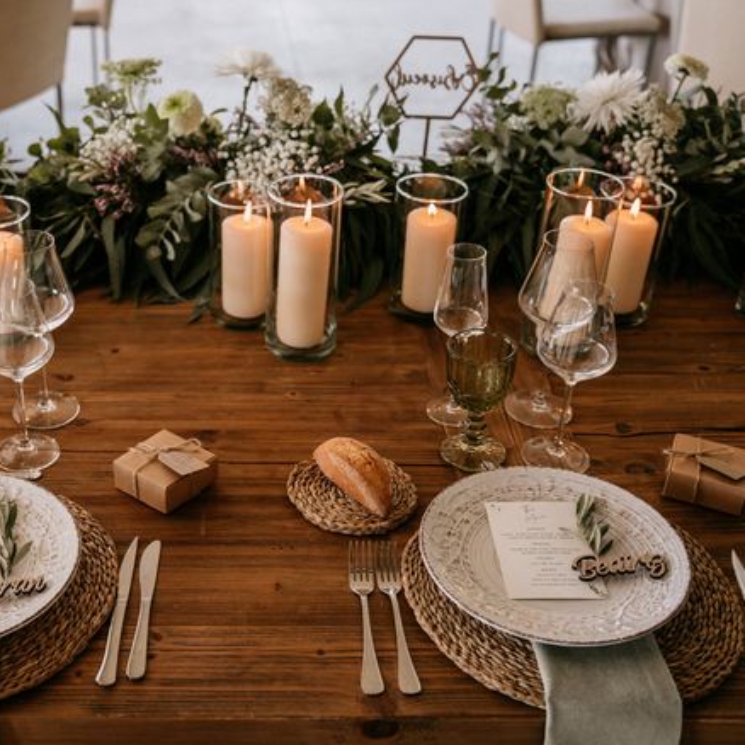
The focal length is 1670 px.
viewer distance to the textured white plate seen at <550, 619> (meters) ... 1.614
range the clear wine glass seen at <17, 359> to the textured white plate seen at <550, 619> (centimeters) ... 64.6
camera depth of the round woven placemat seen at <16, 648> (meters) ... 1.626
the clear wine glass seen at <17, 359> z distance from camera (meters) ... 1.860
